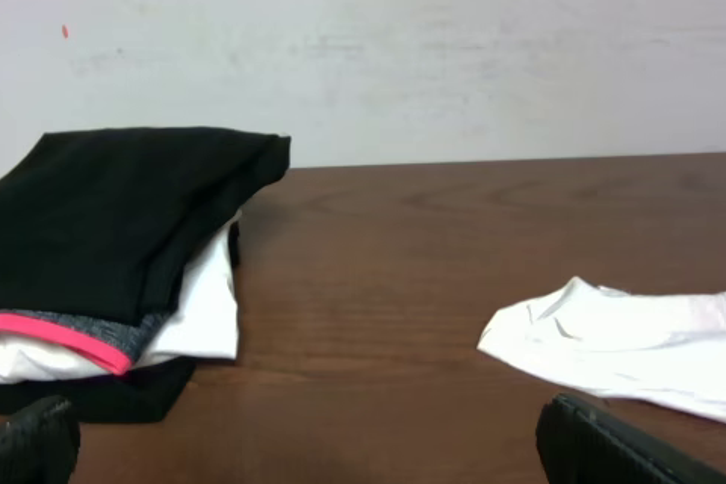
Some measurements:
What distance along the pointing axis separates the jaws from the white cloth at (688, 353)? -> 18.2 centimetres more.
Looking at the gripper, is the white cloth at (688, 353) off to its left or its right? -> Hmm, right.
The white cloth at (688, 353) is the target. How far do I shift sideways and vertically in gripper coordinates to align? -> It's 24.5 centimetres right and 12.7 centimetres down in the gripper's frame.
